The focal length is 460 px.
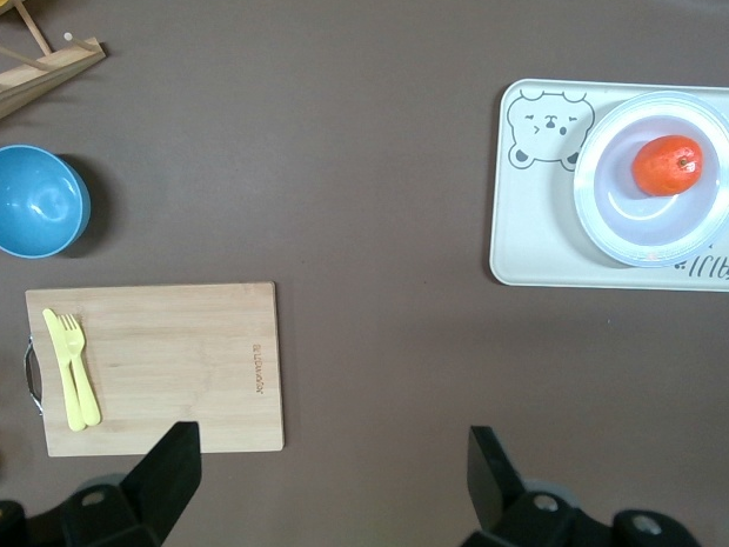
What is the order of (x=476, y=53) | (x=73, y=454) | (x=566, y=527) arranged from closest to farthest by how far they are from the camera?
1. (x=566, y=527)
2. (x=476, y=53)
3. (x=73, y=454)

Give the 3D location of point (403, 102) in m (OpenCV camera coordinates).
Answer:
(0.051, -0.220, 0.589)

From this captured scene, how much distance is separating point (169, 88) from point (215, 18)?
0.105 metres

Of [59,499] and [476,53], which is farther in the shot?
[59,499]

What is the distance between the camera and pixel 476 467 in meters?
0.138

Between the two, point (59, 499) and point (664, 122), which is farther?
point (59, 499)

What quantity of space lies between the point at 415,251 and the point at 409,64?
0.240 metres

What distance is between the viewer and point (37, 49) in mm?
575

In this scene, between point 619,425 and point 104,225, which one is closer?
point 104,225

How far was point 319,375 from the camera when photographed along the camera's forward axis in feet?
2.079

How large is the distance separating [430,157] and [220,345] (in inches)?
14.81

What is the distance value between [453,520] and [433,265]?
382 millimetres

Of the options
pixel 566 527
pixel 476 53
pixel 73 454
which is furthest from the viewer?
pixel 73 454

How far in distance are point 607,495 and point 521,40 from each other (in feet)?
2.135

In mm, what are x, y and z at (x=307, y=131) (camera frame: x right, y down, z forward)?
(-74, -184, 591)

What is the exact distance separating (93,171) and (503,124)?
0.539 m

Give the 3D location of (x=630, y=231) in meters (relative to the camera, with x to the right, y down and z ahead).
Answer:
(0.361, -0.057, 0.615)

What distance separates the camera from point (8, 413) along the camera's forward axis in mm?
631

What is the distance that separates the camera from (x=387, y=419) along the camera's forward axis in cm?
64.4

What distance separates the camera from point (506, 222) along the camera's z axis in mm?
610

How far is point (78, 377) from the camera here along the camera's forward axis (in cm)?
60.7

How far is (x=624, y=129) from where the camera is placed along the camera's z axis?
598 millimetres

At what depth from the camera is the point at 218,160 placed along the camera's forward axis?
0.594 metres
